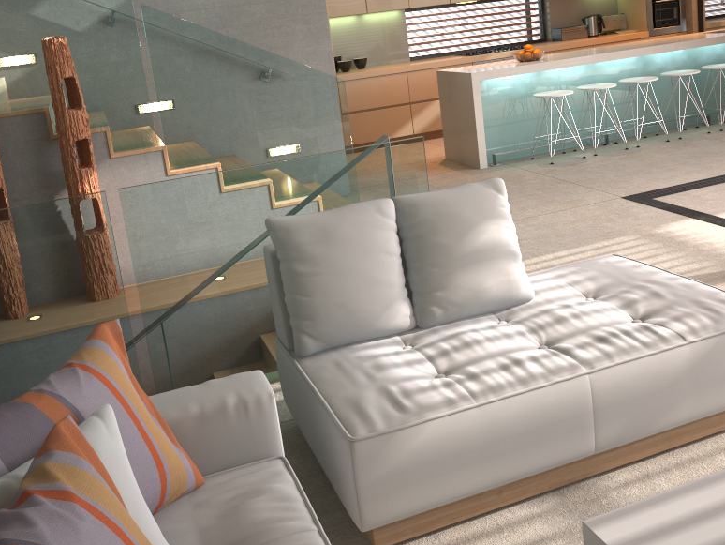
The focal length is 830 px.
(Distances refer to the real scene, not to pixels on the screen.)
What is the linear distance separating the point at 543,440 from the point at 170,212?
1761 millimetres

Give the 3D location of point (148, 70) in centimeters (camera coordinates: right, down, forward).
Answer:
(-170, -160, 652)

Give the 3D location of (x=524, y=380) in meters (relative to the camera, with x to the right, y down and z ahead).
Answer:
(0.50, 0.33, 2.57)

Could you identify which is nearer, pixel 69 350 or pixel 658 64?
pixel 69 350

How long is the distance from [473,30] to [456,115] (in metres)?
2.88

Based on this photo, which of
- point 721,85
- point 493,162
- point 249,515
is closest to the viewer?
point 249,515

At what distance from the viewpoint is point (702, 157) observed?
6.99m

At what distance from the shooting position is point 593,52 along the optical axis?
807 centimetres

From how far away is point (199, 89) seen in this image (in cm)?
540

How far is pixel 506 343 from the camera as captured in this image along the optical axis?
2850mm

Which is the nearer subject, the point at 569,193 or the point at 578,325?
the point at 578,325

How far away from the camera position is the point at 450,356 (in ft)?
9.23

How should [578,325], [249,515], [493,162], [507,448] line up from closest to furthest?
[249,515] → [507,448] → [578,325] → [493,162]

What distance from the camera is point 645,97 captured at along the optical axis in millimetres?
8228

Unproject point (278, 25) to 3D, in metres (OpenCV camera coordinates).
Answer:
(-0.70, -2.04, 6.74)

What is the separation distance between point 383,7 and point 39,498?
8.57 m

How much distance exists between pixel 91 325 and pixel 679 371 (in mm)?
2261

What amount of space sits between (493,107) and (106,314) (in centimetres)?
514

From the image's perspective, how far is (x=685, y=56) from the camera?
826 centimetres

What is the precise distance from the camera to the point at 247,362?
371 centimetres

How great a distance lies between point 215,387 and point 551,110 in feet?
18.9

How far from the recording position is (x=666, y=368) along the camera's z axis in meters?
2.67

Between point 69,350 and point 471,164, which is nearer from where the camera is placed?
point 69,350
